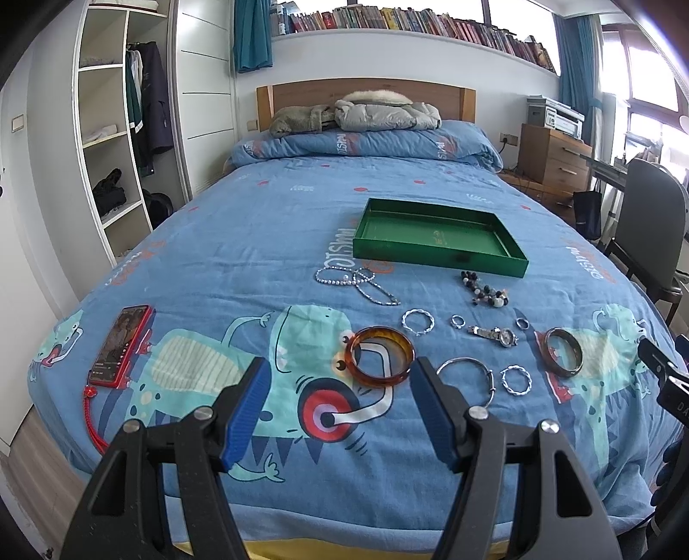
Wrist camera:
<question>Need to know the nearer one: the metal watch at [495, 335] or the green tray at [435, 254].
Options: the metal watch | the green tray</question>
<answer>the metal watch</answer>
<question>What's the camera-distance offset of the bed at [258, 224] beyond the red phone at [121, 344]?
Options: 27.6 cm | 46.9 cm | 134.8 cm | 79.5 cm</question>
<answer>27.6 cm</answer>
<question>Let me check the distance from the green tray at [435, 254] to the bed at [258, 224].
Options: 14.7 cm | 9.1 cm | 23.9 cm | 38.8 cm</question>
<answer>38.8 cm</answer>
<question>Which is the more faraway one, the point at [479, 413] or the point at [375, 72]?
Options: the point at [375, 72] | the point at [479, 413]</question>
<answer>the point at [375, 72]</answer>
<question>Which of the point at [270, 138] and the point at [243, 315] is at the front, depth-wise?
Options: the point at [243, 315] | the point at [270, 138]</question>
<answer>the point at [243, 315]</answer>
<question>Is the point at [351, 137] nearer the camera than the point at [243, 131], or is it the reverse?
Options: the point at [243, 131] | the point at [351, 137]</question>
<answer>the point at [351, 137]</answer>
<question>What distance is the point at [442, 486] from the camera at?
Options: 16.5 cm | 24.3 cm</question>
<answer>16.5 cm</answer>
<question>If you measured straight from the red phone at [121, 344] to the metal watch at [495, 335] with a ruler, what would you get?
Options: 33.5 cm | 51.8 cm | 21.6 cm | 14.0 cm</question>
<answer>51.8 cm</answer>
